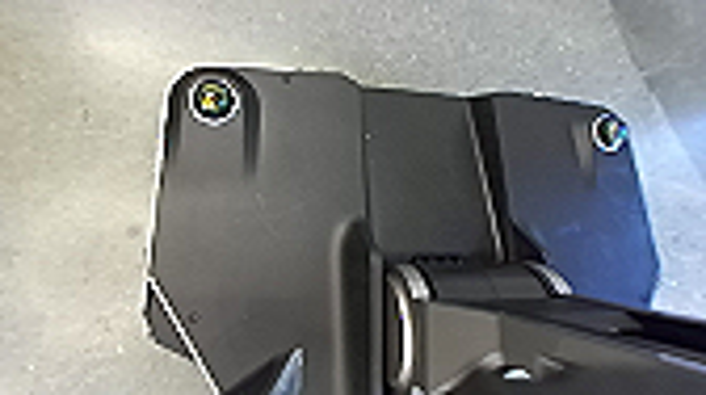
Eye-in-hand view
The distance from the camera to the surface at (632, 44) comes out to 1008 mm.
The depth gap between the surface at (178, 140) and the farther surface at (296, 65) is 364 mm.
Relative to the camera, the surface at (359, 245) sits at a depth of 406 mm.
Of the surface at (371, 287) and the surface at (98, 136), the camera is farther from the surface at (98, 136).
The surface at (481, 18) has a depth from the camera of 894 mm.
